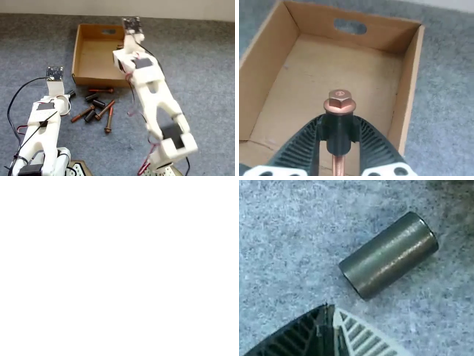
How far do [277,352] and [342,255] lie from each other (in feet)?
0.162

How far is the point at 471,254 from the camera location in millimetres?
138

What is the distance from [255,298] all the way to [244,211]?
0.114 feet

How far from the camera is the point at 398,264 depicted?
125mm

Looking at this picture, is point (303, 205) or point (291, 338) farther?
point (303, 205)

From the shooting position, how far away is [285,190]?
0.141 metres

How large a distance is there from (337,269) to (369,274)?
1.9cm

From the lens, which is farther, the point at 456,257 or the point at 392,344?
the point at 456,257

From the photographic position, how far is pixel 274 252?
14.0cm

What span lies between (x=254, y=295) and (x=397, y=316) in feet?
0.183

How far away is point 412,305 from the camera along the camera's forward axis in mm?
138

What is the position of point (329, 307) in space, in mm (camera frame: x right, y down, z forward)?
(-10, 14, 130)

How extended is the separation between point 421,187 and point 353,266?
43 mm

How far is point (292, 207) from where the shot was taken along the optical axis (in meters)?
0.140

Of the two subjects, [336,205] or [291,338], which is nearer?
[291,338]

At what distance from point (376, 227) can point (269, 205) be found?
0.043m

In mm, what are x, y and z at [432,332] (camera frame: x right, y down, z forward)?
(29, 24, 137)

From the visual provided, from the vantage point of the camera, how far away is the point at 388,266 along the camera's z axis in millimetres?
125

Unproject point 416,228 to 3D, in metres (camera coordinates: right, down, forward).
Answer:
(0.021, -0.013, 0.124)

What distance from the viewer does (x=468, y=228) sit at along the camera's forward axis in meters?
0.138

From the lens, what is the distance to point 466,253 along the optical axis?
0.138m
